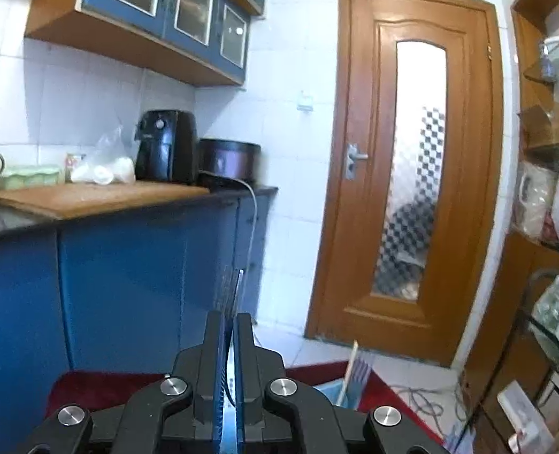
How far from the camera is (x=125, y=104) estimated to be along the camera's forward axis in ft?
4.074

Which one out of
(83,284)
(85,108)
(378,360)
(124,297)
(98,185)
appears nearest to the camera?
(83,284)

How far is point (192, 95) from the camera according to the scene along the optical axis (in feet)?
5.563

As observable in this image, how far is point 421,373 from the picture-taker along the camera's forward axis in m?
1.479

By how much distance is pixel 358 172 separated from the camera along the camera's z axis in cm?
155.7

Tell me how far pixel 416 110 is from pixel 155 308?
1409 mm

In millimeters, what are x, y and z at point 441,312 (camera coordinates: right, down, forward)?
(847, 425, 1525)

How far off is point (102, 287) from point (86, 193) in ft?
0.793

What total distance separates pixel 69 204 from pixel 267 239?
48.92 inches

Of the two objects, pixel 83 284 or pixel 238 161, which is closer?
pixel 83 284

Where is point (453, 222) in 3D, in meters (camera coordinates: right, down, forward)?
(0.856, -0.027, 1.455)

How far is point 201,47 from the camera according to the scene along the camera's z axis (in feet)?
3.901

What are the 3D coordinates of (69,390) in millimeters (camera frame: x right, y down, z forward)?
(-316, 255, 388)

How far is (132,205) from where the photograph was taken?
0.702 m

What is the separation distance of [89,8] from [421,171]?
1484 millimetres

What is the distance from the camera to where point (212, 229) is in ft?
3.785

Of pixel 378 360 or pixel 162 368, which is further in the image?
pixel 378 360

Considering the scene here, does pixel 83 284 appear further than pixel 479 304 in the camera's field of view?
No

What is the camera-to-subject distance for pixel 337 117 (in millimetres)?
1542

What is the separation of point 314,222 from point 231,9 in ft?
3.758

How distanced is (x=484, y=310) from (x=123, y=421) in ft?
5.753

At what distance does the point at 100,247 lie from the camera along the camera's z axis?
0.649 m

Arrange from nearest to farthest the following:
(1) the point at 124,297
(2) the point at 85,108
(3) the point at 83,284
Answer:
(3) the point at 83,284 → (1) the point at 124,297 → (2) the point at 85,108
